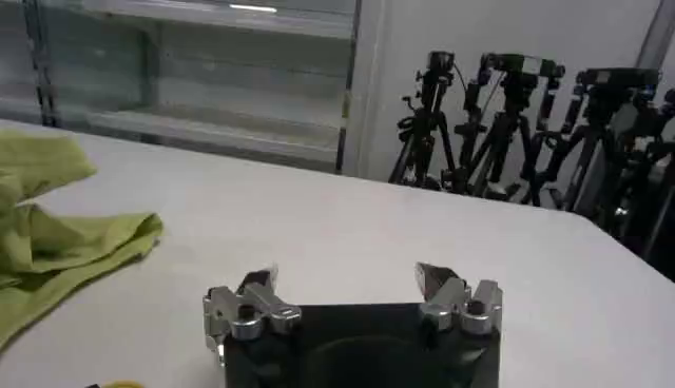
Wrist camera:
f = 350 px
Please tell me the depth of the surface at column 63, row 77 as seen from the camera.
(a) 18.8 inches
(b) 43.7 inches
(c) 66.6 inches
(d) 28.7 inches
b
Depth check: is the surface at column 307, row 234 in front of the surface at column 467, row 75 from the camera's point of view?
(a) Yes
(b) No
a
How far does the camera sit from the surface at column 404, row 72?
(a) 57.0 inches
(b) 26.5 inches
a
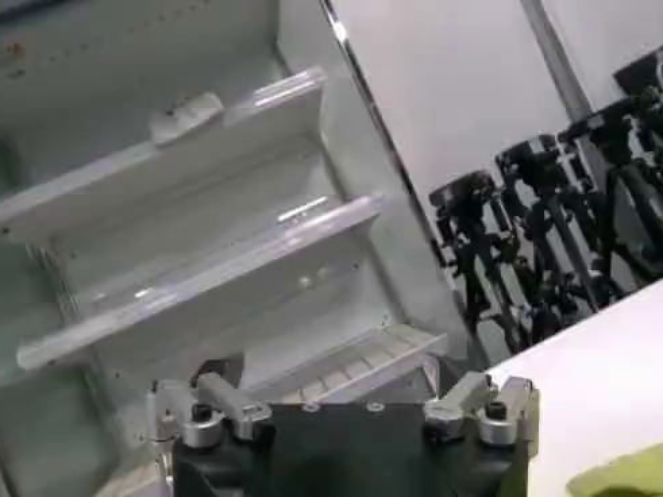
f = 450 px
Please tell me the depth of the surface at column 276, row 45 as seen from the camera.
(a) 84.6 inches
(b) 55.5 inches
b
Depth check: is the surface at column 423, row 291 in front of the surface at column 207, row 230 from the camera's point of view?
(a) No
(b) Yes
b
How far does the camera sit from the surface at column 523, row 151?
(a) 73.0 inches
(b) 51.0 inches
b
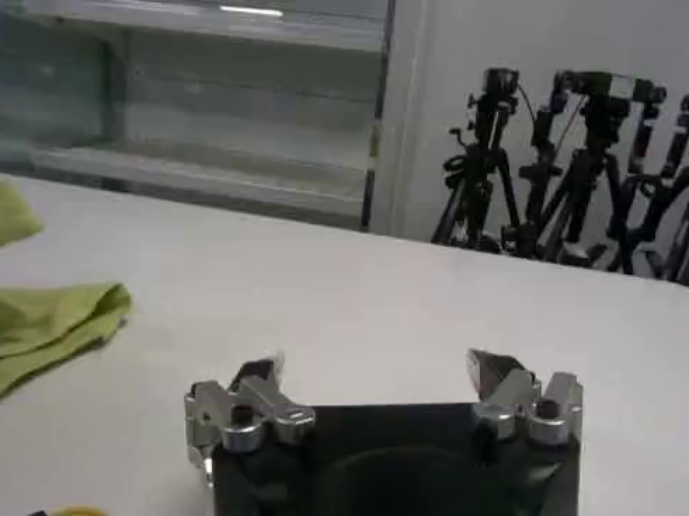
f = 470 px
Please tell me the depth of the surface at column 98, row 457 as seen from the camera.
(a) 16.3 inches
(b) 25.3 inches
(c) 6.8 inches
(d) 10.5 inches
d
Depth check: is the surface at column 38, row 494 in front of the surface at column 438, row 295 from the camera's point of view?
(a) No
(b) Yes
b
How far does the camera sit from the surface at column 198, row 129?
(a) 36.0 inches
(b) 22.8 inches
(c) 57.1 inches
c
